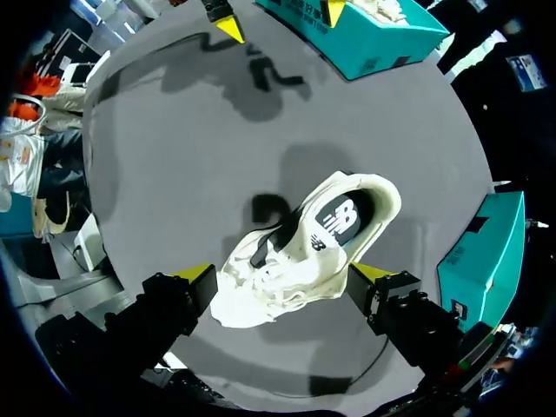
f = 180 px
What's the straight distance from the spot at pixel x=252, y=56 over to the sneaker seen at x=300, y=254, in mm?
roughly 345mm

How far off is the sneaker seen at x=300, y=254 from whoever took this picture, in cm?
I'd estimate 17.2cm.

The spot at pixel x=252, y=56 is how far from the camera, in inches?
About 10.5in.

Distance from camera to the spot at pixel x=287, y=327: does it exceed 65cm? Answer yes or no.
no

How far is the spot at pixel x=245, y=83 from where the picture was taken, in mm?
The spot at pixel x=245, y=83 sits about 267mm away.

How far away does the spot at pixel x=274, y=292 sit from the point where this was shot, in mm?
It's about 175mm away.

